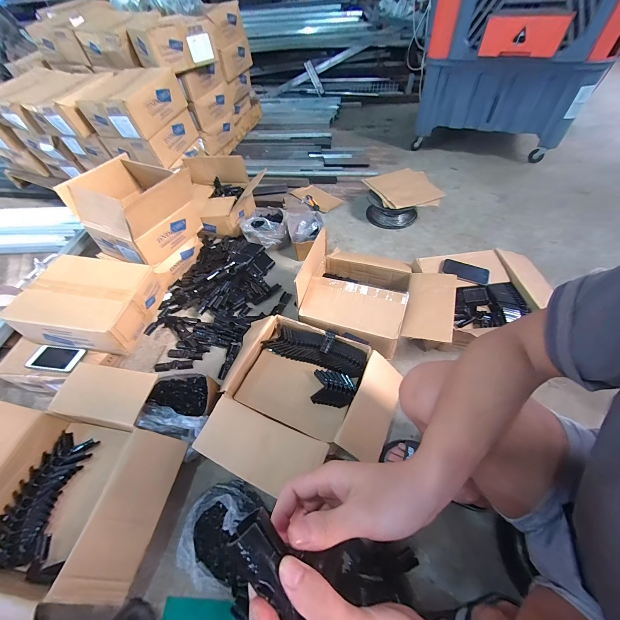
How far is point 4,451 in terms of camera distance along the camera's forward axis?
66.6 cm

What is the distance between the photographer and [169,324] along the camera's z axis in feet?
3.353

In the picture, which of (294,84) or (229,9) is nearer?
(229,9)

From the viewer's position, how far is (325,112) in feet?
6.908

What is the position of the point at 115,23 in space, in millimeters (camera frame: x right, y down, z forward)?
(-975, -1441, 1358)

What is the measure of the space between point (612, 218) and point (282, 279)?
1.521m

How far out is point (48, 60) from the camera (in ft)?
4.305

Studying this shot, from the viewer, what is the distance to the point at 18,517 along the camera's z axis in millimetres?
624

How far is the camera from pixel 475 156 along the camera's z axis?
1592 millimetres

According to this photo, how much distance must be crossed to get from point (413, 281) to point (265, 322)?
0.496m

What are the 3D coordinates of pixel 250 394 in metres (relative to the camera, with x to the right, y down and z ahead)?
(-0.167, 0.237, 0.758)

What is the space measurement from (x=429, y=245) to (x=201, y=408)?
1075 millimetres

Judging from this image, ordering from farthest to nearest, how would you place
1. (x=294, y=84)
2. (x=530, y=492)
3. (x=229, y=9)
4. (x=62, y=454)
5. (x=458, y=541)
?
(x=294, y=84) → (x=229, y=9) → (x=62, y=454) → (x=458, y=541) → (x=530, y=492)

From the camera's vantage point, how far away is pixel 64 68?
133.1cm

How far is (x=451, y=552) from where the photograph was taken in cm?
58.9

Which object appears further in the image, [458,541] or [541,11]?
[541,11]

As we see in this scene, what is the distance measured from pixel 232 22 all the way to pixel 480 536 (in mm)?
2237

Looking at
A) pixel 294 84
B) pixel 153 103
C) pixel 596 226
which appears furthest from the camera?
pixel 294 84

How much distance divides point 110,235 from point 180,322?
0.383 m

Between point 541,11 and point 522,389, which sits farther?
point 541,11

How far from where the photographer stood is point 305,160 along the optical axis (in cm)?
157.4

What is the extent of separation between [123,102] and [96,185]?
31.7 centimetres

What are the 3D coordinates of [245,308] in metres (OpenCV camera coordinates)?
(-0.247, -0.007, 1.030)
